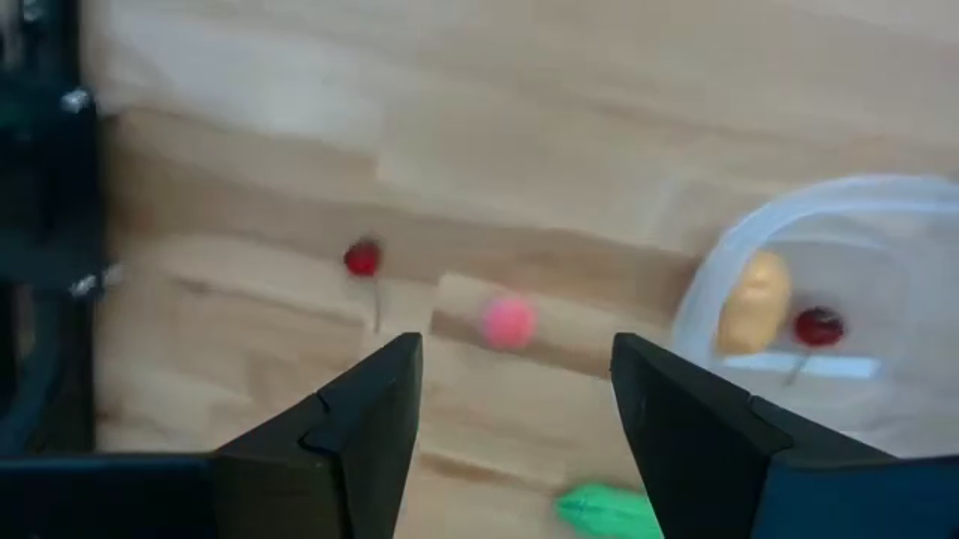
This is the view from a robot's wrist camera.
The span of the tan potato along its longest direction is 5.2 cm.
The depth of the tan potato is 23.6 cm.
